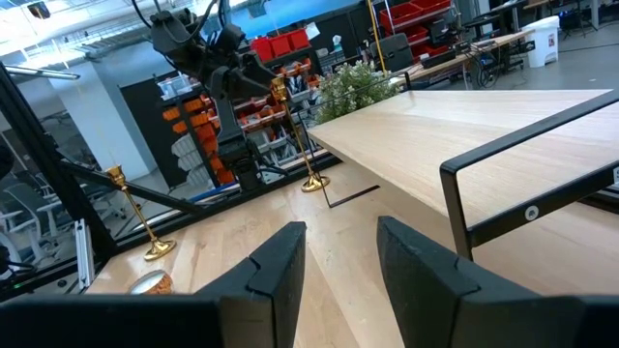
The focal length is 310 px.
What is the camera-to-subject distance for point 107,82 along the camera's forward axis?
451.0cm

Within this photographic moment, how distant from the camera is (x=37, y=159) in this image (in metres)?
0.616

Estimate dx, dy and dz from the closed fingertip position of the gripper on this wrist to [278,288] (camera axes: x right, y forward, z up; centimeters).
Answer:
(-1.7, -4.9, -0.4)

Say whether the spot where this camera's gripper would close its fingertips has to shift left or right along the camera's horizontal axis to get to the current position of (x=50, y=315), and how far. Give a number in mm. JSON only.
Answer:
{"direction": "left", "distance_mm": 40}

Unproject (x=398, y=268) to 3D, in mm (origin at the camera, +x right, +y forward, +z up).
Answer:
(24, 84, -25)

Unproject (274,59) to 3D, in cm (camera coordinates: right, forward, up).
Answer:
(-25.9, 222.4, 82.0)

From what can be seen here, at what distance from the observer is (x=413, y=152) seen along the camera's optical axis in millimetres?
273

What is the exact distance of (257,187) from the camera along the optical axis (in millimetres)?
767

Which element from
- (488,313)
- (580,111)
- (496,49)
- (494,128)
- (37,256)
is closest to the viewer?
(488,313)

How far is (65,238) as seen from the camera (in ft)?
11.073

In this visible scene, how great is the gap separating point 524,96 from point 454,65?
2490 mm

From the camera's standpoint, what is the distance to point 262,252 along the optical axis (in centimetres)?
7.6

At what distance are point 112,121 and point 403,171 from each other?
17.494 ft

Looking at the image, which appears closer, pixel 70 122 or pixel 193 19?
pixel 193 19

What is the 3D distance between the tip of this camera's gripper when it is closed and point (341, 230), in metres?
0.385

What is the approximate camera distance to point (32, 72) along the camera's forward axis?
4004 mm

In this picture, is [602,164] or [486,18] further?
[486,18]

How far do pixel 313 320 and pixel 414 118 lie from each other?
0.259 metres

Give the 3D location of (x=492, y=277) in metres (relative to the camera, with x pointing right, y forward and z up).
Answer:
(0.037, 0.063, -0.021)

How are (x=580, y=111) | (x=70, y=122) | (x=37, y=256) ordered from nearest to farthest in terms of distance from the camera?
(x=580, y=111) < (x=37, y=256) < (x=70, y=122)

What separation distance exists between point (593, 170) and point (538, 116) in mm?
113

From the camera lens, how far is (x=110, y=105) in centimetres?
454.9

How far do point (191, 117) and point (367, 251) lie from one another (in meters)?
2.559

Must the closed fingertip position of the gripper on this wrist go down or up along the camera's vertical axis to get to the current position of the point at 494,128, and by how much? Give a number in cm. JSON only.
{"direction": "up", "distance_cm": 5.7}

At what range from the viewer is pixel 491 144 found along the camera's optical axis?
144 millimetres

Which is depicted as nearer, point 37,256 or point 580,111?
point 580,111

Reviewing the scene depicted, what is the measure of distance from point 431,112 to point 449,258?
13.14 inches
